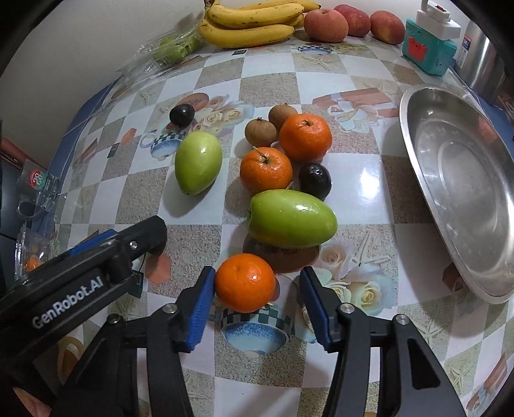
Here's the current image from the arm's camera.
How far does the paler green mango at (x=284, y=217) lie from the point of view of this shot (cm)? The paler green mango at (x=284, y=217) sits about 10.7 centimeters away.
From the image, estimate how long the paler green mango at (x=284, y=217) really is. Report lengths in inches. It's 2.0 inches long.
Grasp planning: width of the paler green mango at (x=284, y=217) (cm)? Something like 3.4 centimeters.
